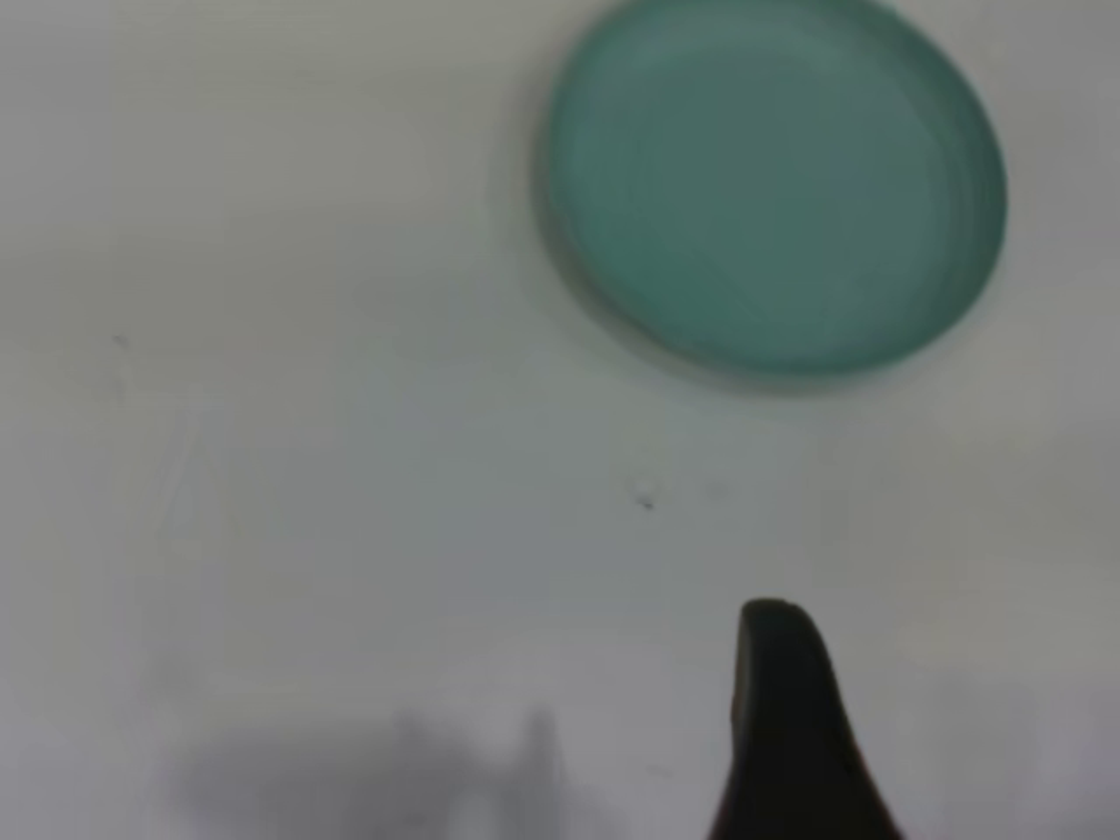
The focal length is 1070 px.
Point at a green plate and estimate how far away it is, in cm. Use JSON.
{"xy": [779, 182], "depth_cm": 47.4}
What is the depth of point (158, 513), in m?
0.394
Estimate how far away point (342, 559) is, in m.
0.399
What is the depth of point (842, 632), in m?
0.419
